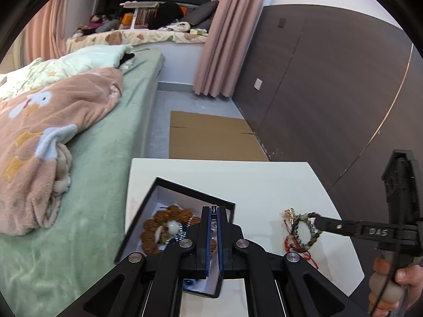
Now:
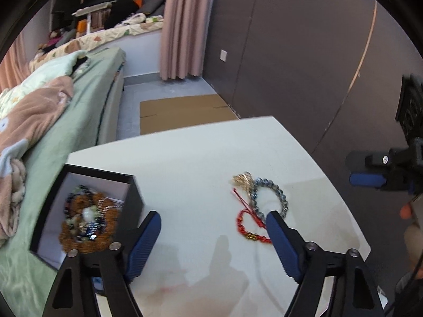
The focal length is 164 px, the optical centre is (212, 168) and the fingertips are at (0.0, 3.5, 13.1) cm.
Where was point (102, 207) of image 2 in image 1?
[190, 223]
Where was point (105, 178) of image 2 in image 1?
[194, 197]
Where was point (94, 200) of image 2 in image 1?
[182, 216]
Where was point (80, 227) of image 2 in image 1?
[162, 238]
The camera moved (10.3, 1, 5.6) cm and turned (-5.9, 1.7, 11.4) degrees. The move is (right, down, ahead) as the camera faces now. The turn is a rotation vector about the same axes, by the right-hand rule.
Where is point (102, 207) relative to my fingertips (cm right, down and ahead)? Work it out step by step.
In image 1: (190, 223)
Lens distortion: too large to triangulate
Depth ≈ 14.8 cm
Right of the camera ≈ -12.2 cm
Down from the camera ≈ 4.3 cm
From the fingertips = (right, down, depth) − fingertips = (-12.2, 4.3, 14.8) − (0.0, 3.5, 13.1) = (-12.2, 0.8, 1.7) cm
Would closing now pinch that exact spot? no
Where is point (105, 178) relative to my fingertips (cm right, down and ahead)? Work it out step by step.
In image 1: (194, 197)
Lens distortion: too large to triangulate
Depth ≈ 14.8 cm
Right of the camera ≈ -11.4 cm
Down from the camera ≈ 1.0 cm
From the fingertips = (right, down, depth) − fingertips = (-11.4, 1.0, 14.8) − (0.0, 3.5, 13.1) = (-11.4, -2.5, 1.7) cm
Would closing now pinch that exact spot? no
